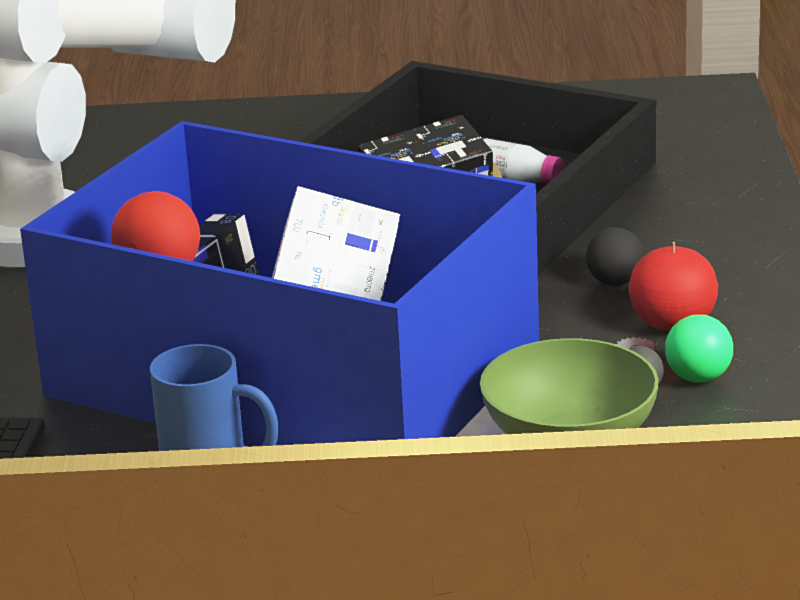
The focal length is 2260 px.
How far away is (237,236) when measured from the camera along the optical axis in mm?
2150

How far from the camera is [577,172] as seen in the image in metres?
2.282

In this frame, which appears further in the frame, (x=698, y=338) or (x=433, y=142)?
(x=433, y=142)

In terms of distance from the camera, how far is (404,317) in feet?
6.056

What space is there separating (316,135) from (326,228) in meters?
0.384

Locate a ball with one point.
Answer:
[613, 255]

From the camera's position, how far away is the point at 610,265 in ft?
7.174

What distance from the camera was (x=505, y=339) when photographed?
2.036m

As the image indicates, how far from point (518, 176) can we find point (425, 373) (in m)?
0.552

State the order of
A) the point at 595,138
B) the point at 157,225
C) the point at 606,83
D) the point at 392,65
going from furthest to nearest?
the point at 392,65
the point at 606,83
the point at 595,138
the point at 157,225

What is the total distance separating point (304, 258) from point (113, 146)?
0.646m

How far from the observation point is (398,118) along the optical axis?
2.537 metres

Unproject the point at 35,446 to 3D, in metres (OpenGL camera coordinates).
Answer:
(-0.321, -0.129, -1.994)

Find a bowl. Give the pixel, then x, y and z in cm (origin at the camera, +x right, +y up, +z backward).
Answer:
[568,387], at (15.0, -7.8, -201.3)

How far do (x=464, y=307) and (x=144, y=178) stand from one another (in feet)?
1.250

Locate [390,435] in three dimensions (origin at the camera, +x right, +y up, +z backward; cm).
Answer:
(-0.8, -11.3, -189.4)

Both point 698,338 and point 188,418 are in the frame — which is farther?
point 698,338

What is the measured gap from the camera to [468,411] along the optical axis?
199.3 centimetres

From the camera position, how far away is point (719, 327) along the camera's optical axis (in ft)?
6.627
